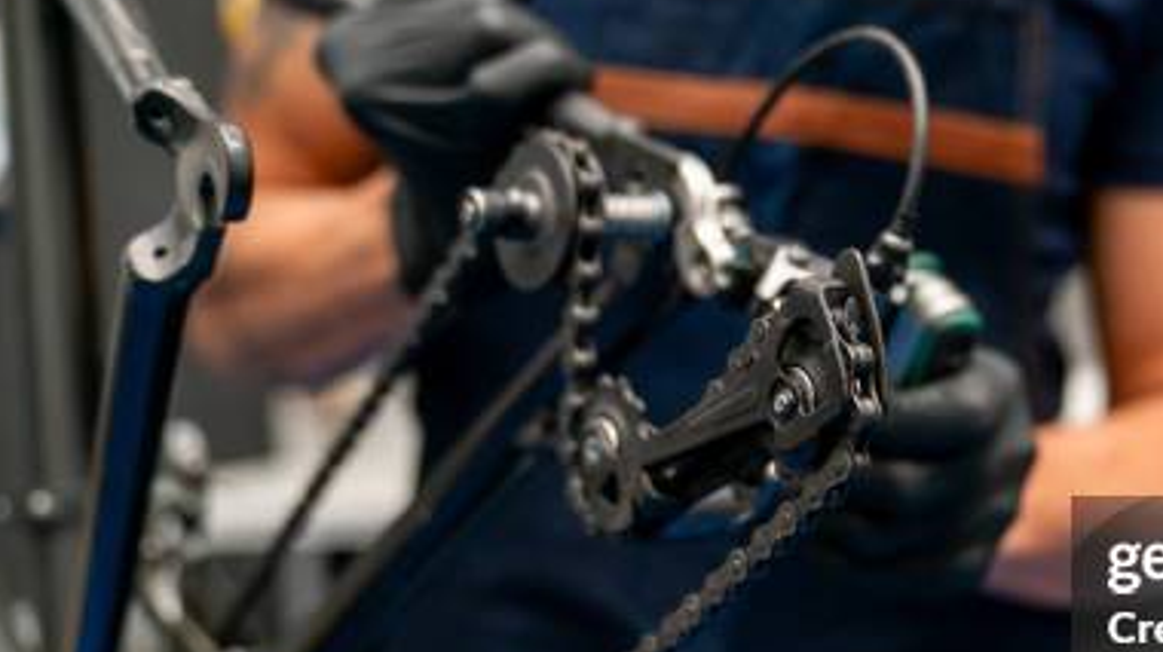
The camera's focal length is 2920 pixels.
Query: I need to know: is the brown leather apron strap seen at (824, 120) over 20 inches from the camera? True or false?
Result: true
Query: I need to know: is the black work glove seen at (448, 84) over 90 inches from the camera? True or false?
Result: false
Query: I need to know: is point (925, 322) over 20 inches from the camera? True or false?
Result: true
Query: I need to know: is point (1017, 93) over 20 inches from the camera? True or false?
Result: true
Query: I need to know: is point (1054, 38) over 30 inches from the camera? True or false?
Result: true
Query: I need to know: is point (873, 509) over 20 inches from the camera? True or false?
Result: true
